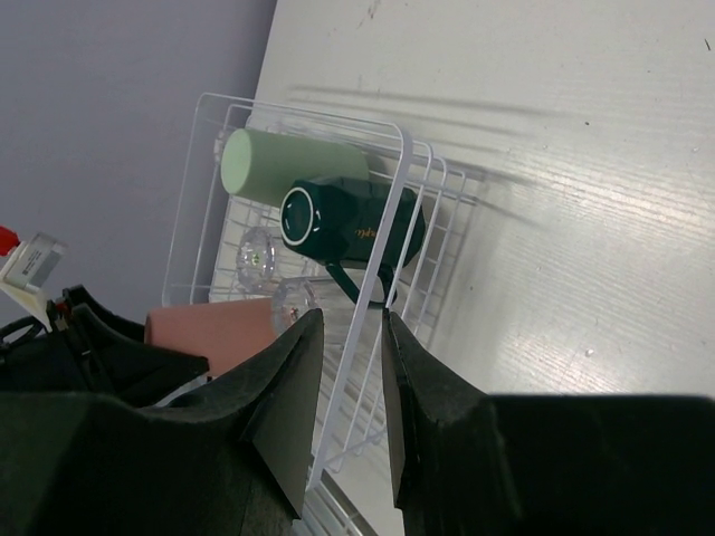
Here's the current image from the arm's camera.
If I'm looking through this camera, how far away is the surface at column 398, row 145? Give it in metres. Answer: approx. 0.459 m
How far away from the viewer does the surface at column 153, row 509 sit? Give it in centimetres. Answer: approx. 4.3 cm
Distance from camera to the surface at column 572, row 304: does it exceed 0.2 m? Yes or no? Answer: yes
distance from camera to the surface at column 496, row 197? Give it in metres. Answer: approx. 0.372 m
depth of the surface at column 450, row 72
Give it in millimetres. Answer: approx. 415 mm
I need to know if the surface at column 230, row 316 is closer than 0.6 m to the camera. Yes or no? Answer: yes
